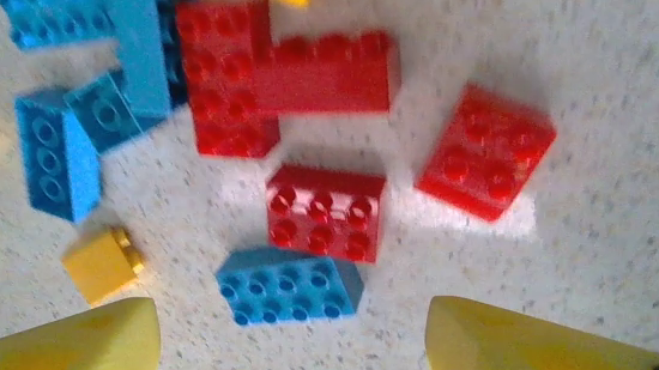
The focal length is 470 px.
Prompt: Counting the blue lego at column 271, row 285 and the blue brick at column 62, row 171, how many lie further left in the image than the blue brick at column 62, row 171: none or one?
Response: none

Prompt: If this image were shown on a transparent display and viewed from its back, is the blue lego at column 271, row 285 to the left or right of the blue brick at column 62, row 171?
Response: left

